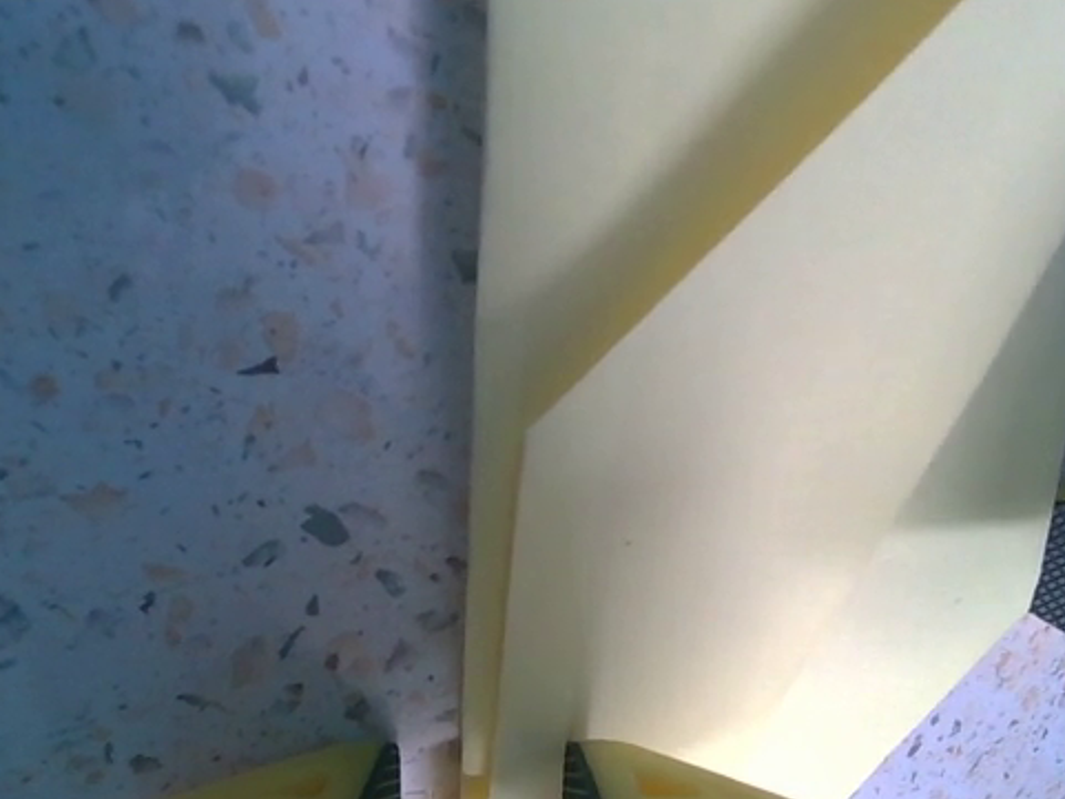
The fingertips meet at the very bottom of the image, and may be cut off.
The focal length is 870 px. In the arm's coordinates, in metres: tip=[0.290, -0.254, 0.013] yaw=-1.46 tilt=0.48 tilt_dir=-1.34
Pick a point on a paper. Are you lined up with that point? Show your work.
Paper: at (758, 375)
Spot straight below the gripper: (467, 758)
Error right in the picture ≈ 0.036 m
Error up in the picture ≈ 0.039 m
Picture right, in the arm's axes = (cos(yaw), sin(yaw)) = (cos(-1.46), sin(-1.46)) = (0.111, -0.994)
Picture up, in the arm's axes = (-sin(yaw), cos(yaw)) = (0.994, 0.111)
Move = error right × picture right + error up × picture up = 0.036 × (0.111, -0.994) + 0.039 × (0.994, 0.111) = (0.043, -0.031) m
New position = tip + move = (0.290, -0.254) + (0.043, -0.031) = (0.333, -0.285) m
Length of the move = √(0.043² + (-0.031)²) = 0.053 m
Lined up (within 0.02 m)? 0.053 ≥ 0.02, so no
